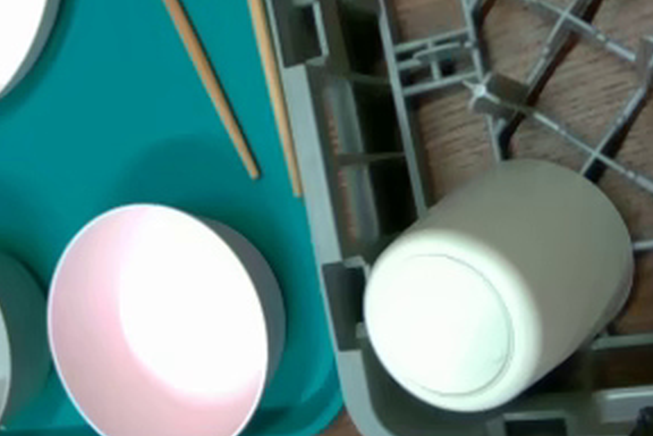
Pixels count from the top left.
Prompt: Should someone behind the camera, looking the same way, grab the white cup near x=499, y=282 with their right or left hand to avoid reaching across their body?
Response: right

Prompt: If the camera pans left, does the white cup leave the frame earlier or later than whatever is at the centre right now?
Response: earlier

